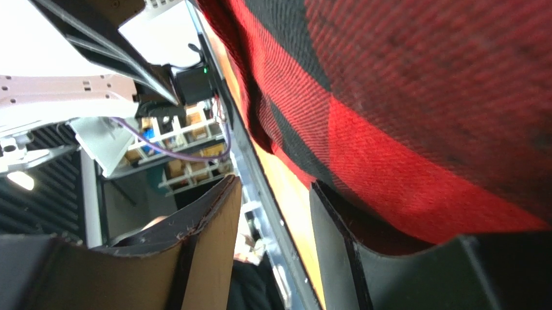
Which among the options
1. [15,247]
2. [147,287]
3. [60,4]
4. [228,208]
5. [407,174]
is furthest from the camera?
[60,4]

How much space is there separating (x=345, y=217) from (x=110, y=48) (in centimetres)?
19.3

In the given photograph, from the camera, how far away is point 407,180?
7.9 centimetres

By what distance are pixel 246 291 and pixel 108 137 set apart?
2.181ft

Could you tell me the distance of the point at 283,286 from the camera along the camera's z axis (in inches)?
28.56

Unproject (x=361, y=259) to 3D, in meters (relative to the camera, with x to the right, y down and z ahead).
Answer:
(0.018, 0.022, 0.067)

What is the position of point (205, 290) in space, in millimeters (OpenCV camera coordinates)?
(-20, 38, 89)

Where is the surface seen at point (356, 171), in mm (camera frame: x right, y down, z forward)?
(25, 5, 97)

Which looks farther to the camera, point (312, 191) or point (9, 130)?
point (9, 130)

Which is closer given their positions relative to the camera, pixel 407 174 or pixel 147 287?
pixel 147 287

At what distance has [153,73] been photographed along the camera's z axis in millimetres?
200

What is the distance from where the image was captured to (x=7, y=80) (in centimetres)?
40.9

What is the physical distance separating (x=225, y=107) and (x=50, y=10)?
0.330m

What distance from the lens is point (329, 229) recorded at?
0.106 metres

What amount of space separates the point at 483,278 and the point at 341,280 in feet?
0.199

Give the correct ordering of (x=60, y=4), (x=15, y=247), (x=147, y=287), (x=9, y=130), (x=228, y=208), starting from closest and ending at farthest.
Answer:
(x=15, y=247) → (x=147, y=287) → (x=228, y=208) → (x=60, y=4) → (x=9, y=130)

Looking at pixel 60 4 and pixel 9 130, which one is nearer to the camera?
pixel 60 4

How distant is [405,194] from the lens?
82 mm

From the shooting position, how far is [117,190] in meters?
5.191

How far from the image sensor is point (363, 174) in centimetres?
9.4

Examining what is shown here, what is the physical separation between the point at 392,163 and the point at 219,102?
519 mm

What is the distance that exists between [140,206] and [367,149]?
5.615 meters

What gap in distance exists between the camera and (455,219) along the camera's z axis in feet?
0.234
